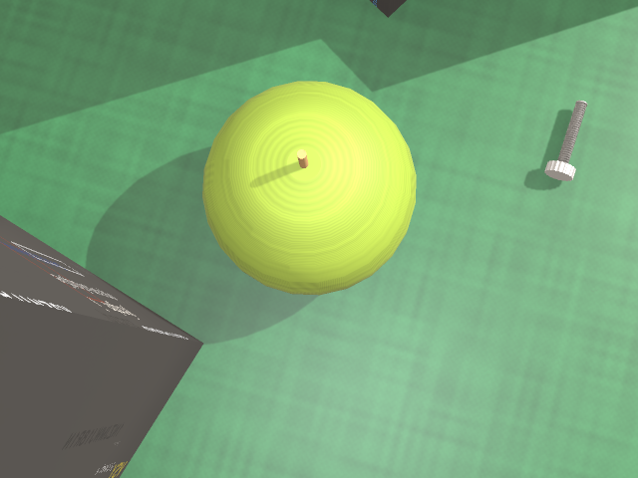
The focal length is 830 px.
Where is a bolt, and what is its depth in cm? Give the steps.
Pixel: (561, 163)
Edge pixels: (557, 179), (583, 101)
Apparent size = sqrt((583 - 557)**2 + (179 - 101)**2) = 82 px
True size ~ 2.9 cm
Distance = focal length * true size / apparent size = 830 * 2.9 / 82 = 29.4 cm
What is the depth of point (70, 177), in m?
0.291
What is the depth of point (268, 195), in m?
0.227
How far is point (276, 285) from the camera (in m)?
0.246
